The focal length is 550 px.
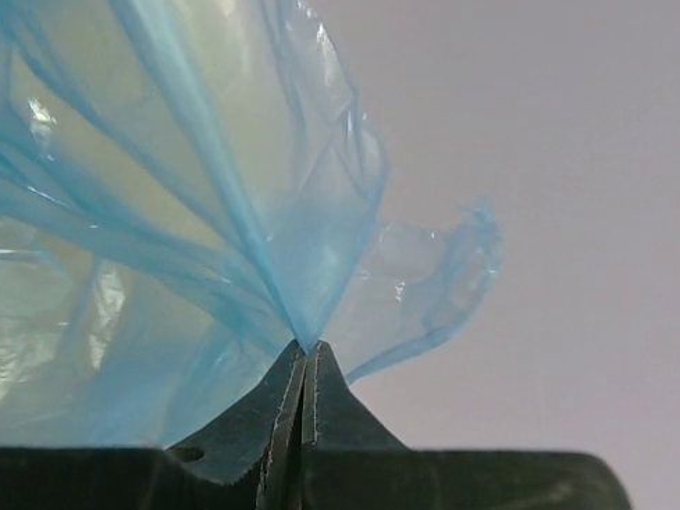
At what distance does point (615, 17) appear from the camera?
0.375 meters

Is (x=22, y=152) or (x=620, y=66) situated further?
(x=620, y=66)

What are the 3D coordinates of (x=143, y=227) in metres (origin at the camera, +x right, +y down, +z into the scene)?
(-0.085, -0.012, 0.236)

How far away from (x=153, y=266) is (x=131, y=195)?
0.106ft

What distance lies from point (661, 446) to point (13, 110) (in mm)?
466

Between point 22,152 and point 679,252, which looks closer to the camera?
point 22,152

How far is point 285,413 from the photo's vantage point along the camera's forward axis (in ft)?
0.305

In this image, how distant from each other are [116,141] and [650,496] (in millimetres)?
445

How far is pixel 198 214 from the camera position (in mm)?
243

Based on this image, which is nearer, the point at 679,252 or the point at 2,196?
the point at 2,196

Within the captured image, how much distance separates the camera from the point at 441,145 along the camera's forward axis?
407mm

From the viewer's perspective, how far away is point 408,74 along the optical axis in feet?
1.323

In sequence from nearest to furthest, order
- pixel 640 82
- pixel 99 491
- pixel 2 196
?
pixel 99 491 < pixel 2 196 < pixel 640 82

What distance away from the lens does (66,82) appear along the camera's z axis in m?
0.238

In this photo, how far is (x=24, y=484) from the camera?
0.104ft

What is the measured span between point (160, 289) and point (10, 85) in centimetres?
10.8

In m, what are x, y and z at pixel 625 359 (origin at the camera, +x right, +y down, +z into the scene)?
(0.210, 0.077, 0.403)

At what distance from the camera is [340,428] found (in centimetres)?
8.4

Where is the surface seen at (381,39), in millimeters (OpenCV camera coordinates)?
(30, -156, 404)

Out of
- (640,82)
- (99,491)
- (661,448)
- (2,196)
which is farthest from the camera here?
(661,448)

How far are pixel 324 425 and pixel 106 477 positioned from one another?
5.6cm

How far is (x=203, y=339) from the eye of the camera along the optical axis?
0.246 m

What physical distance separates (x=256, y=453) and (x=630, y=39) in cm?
40.2
